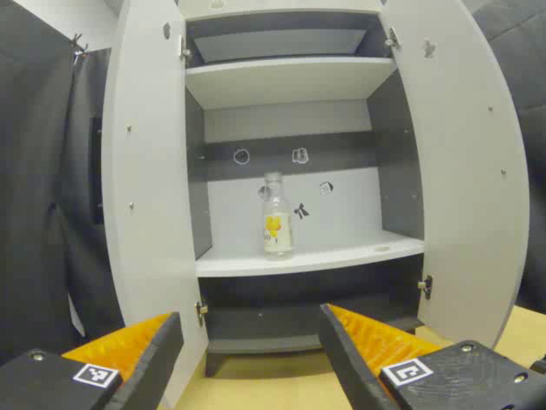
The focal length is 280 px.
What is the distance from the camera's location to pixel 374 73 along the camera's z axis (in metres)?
0.59

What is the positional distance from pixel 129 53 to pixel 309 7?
481 mm

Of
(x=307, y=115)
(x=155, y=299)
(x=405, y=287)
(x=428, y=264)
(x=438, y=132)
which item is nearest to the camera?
(x=155, y=299)

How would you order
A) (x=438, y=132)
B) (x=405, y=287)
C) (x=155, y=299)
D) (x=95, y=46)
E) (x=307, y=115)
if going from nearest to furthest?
(x=155, y=299) → (x=438, y=132) → (x=405, y=287) → (x=307, y=115) → (x=95, y=46)

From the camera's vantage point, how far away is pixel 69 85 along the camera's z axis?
990 mm

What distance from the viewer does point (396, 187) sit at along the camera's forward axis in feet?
2.28

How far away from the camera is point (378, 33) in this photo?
54.6cm

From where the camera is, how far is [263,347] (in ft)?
1.92

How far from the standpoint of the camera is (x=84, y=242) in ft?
3.54

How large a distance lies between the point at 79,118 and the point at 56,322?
1115 millimetres

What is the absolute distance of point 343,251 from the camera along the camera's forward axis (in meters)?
0.63

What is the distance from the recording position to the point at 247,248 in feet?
2.57

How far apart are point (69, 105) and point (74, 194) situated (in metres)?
0.51

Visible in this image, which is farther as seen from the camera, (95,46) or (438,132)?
(95,46)

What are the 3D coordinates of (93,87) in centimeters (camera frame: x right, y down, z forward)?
(-100.9, -72.5, 119.6)

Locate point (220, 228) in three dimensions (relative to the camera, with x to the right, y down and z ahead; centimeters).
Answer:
(-15.6, 8.1, 82.9)

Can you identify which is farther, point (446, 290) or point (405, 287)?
point (405, 287)

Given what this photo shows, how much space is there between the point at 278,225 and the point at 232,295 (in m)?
0.41

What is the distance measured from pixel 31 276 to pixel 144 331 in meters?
1.07

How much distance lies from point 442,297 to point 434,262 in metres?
0.09

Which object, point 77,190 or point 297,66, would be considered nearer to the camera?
point 297,66

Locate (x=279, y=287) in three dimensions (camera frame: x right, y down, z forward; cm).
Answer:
(2.3, 29.4, 84.0)

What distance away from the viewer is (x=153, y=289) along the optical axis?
0.33 m
